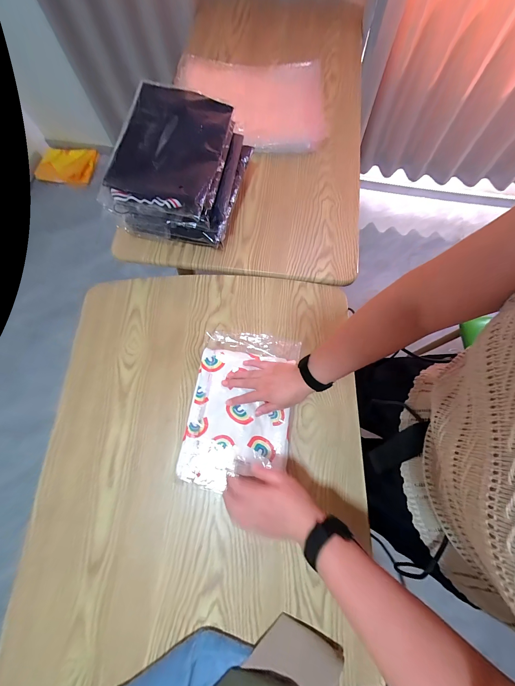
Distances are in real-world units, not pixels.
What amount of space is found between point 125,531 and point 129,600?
99mm

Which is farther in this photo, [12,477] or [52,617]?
[12,477]

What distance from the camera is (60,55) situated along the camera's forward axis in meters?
1.097

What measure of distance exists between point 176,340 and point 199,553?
390 millimetres

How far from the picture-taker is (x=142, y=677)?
0.380 metres

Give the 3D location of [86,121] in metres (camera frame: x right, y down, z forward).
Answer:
(-0.938, -1.211, 1.415)

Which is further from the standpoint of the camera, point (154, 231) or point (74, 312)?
point (74, 312)

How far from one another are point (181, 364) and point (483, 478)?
480 millimetres

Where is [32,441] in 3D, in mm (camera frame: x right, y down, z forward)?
(-1056, 459, 1210)

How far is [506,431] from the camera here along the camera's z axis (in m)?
0.180

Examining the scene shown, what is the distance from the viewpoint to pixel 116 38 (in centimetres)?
105.8

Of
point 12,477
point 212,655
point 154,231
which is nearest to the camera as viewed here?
point 212,655

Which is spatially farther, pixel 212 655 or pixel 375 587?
pixel 212 655

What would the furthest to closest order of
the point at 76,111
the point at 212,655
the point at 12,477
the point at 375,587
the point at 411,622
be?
1. the point at 76,111
2. the point at 12,477
3. the point at 212,655
4. the point at 375,587
5. the point at 411,622

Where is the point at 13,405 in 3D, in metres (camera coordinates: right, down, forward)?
(-1.173, 0.301, 1.242)

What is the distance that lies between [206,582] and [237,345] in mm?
409

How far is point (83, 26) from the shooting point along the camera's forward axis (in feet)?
3.399

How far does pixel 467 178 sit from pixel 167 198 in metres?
1.761

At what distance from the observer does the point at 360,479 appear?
476mm

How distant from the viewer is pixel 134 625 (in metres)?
0.408

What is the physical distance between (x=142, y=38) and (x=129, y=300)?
1.225 m

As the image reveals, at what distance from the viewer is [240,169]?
598 mm

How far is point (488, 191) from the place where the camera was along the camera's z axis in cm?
150.7
